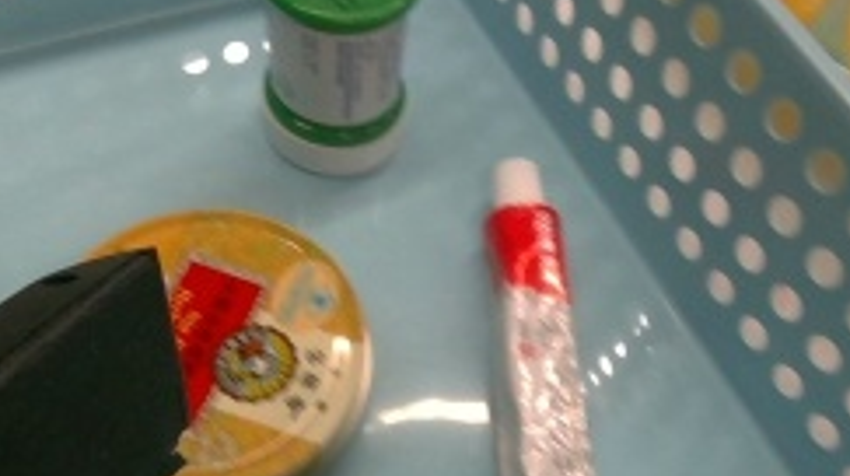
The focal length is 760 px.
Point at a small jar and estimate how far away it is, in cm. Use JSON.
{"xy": [334, 43], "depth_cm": 17.6}
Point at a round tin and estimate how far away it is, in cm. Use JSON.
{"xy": [260, 358], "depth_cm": 16.5}
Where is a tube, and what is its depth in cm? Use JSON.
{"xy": [543, 439], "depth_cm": 17.4}
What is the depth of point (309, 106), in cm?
19.6
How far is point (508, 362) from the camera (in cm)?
18.3
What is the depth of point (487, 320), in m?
0.206
